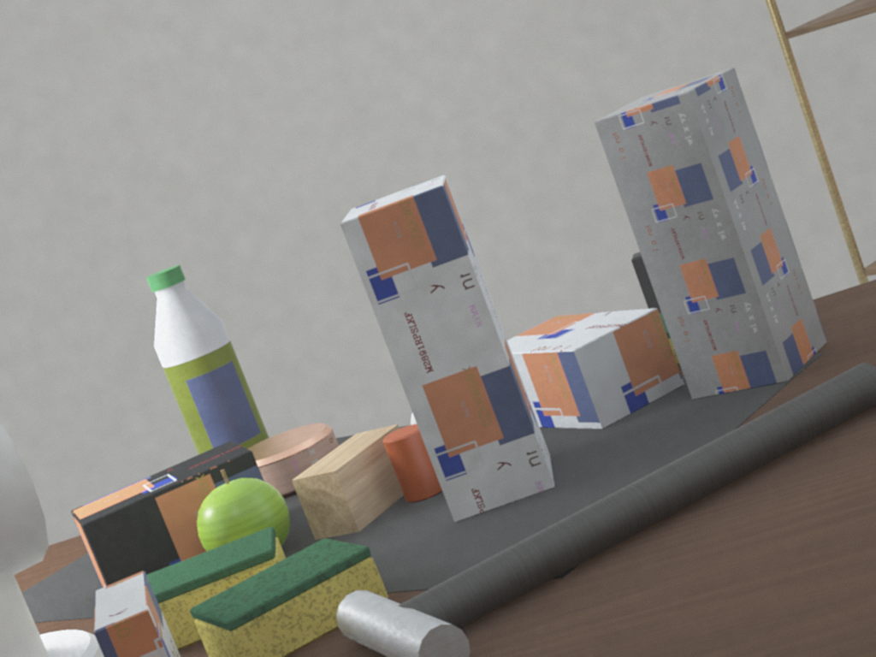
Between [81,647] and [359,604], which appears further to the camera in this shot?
[81,647]

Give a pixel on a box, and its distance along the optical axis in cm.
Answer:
(449,348), 101.5 cm

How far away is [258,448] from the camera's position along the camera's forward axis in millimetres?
1308

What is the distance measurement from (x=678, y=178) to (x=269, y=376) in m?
3.34

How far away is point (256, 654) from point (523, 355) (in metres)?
0.36

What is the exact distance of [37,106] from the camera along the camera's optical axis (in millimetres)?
4231

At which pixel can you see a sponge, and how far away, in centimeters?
[287, 601], 90.3 centimeters

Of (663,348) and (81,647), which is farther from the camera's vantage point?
(663,348)

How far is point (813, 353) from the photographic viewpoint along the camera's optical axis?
110.6 centimetres

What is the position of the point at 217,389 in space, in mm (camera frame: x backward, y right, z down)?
(-1376, -184, 51)

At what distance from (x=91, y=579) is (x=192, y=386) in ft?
0.66

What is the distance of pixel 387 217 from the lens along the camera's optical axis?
3.285 feet

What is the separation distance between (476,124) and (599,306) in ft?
1.85

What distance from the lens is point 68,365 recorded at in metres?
4.35

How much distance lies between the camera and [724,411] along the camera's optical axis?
1.05 metres

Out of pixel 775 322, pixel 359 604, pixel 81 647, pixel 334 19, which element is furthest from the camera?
pixel 334 19

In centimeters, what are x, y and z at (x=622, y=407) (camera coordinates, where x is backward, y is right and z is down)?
(-113.0, 12.6, 5.4)

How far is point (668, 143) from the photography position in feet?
3.46

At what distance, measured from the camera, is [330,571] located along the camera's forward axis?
91.4 cm
